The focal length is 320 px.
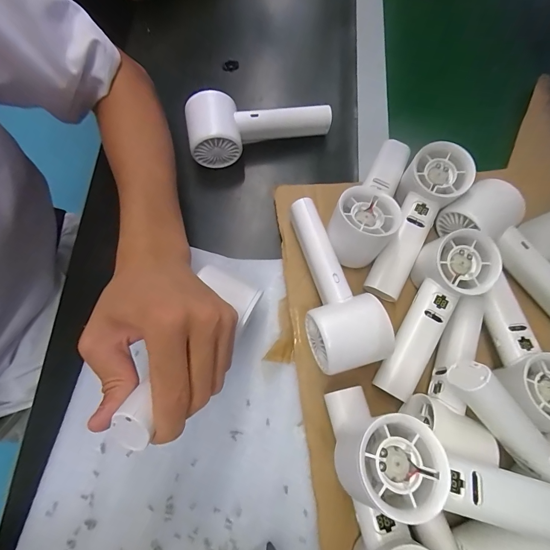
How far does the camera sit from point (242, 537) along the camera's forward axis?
0.852ft

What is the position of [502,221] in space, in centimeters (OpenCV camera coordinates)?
(21.4, -5.0, 30.2)

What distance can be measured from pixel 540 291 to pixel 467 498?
212mm

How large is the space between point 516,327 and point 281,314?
211 mm

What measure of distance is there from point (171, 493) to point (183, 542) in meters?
0.04

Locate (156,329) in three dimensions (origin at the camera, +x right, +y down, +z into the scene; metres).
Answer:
(-0.065, 0.030, 0.175)

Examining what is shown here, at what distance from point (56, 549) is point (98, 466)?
0.06 meters

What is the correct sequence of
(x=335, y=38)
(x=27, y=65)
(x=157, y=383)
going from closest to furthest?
(x=157, y=383) < (x=27, y=65) < (x=335, y=38)

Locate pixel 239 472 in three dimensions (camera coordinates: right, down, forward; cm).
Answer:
(-3.0, 16.8, 27.5)

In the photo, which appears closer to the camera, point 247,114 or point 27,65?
point 27,65

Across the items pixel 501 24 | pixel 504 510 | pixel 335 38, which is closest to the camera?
pixel 504 510

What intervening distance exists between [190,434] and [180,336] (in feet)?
0.49

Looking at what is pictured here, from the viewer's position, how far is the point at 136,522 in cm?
26.4

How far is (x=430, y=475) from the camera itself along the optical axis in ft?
0.66

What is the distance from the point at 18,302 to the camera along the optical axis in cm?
33.8

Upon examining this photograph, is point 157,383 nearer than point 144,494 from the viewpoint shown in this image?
Yes

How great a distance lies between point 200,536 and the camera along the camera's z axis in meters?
0.26

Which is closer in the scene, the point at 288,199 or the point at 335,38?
the point at 288,199

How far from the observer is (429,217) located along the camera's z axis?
30.9cm

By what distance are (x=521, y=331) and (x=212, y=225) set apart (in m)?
0.32

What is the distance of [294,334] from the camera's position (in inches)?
11.83

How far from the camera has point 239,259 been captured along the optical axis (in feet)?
1.09

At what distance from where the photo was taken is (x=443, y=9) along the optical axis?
705mm
